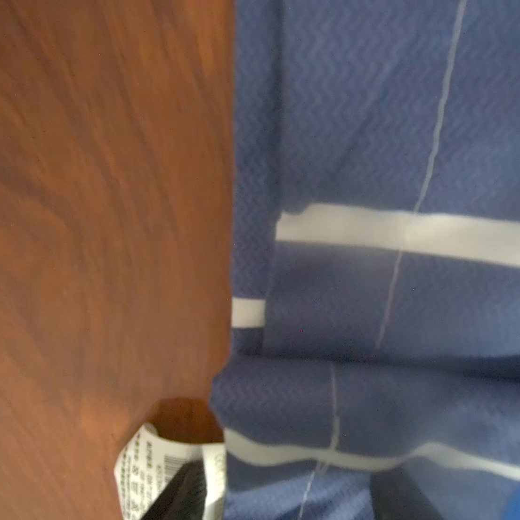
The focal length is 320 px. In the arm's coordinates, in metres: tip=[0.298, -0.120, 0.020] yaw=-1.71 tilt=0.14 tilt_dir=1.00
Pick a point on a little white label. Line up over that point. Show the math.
Little white label: at (139, 485)
Spot straight below the gripper: (293, 462)
Gap right in the picture: about -0.057 m
Gap up in the picture: about -0.024 m
Picture right, in the arm's axes = (cos(yaw), sin(yaw)) = (cos(-1.71), sin(-1.71)) = (-0.139, -0.990)
Picture up, in the arm's axes = (-sin(yaw), cos(yaw)) = (0.990, -0.139)
Move = gap right * picture right + gap up * picture up = -0.057 * (-0.139, -0.990) + (-0.024) * (0.990, -0.139) = (-0.016, 0.060) m
Goal = tip + move = (0.298, -0.120) + (-0.016, 0.060) = (0.282, -0.060) m
Distance to move = sqrt((-0.016)^2 + 0.060^2) = 0.062 m
Already lined up (within 0.02 m)? 0.062 >= 0.02, so no
